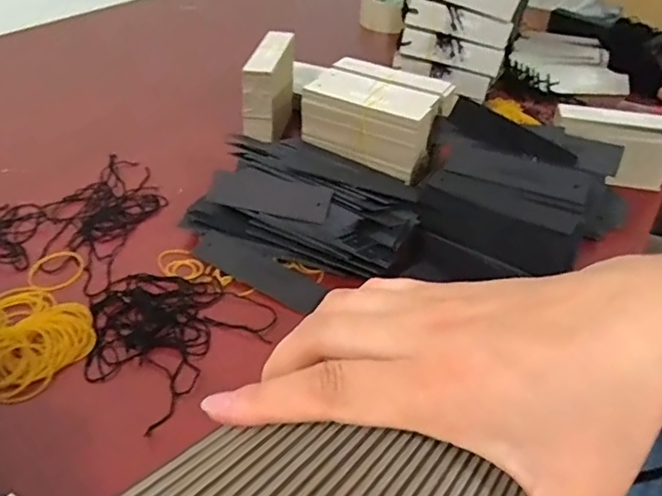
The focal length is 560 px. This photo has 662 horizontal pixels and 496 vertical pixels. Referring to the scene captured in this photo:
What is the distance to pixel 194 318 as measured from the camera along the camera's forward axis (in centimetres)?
45.5

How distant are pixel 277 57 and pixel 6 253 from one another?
1.166 ft

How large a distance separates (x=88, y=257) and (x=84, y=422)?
17.9 cm

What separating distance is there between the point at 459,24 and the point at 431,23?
0.035 meters

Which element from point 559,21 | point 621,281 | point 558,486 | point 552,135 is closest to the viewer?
point 558,486

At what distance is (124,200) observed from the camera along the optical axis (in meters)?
0.577

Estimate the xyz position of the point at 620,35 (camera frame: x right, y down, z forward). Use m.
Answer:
(0.541, -0.397, 1.055)

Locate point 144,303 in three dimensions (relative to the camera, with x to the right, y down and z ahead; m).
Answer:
(-0.153, 0.046, 0.464)

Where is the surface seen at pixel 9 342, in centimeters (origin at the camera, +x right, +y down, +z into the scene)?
(-23.7, 7.0, 41.6)

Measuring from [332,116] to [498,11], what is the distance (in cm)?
27.0

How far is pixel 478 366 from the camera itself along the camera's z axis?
0.174 m

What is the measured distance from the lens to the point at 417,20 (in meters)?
0.712

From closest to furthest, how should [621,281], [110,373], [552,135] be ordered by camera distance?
[621,281]
[110,373]
[552,135]

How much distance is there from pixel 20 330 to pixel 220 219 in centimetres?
18.6

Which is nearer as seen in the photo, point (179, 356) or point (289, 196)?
point (179, 356)

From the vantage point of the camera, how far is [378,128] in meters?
0.556

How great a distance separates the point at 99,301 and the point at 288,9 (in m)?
1.190

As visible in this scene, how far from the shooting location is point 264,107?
0.627 metres

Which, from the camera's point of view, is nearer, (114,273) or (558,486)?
(558,486)

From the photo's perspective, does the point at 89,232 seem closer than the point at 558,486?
No

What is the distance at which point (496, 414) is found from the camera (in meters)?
0.171

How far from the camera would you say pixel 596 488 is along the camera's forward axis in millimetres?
168

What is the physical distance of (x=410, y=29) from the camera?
0.727 metres
